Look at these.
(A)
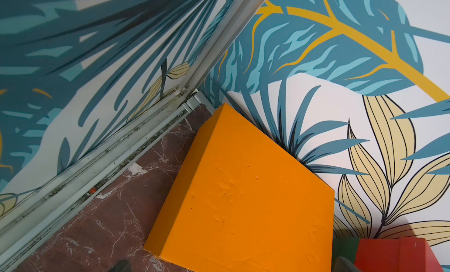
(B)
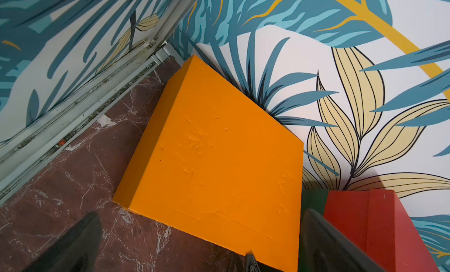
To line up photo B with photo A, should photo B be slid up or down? Down.
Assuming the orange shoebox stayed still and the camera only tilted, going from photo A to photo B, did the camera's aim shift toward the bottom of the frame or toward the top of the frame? Toward the bottom of the frame.
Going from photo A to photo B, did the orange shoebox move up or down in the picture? Up.
